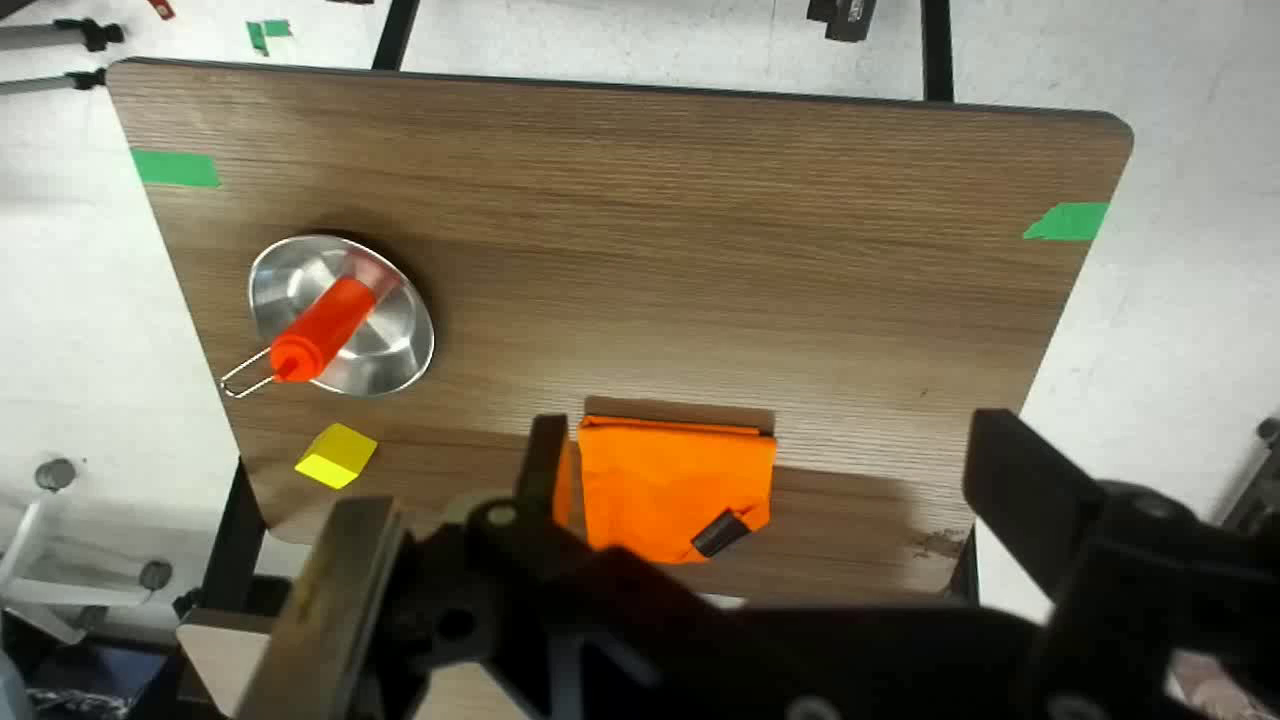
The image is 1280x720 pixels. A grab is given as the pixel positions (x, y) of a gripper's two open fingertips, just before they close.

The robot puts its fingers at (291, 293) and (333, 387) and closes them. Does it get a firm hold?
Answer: Yes

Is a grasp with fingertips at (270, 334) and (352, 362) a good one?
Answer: Yes

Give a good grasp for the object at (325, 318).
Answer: [[276, 315], [346, 368]]

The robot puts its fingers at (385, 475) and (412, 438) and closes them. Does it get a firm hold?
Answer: No

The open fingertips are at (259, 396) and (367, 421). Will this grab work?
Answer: No

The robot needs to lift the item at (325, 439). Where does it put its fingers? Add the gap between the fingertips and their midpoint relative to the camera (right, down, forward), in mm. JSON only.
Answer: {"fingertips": [[289, 429], [394, 459]], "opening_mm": 89, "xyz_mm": [-251, 68, 613]}

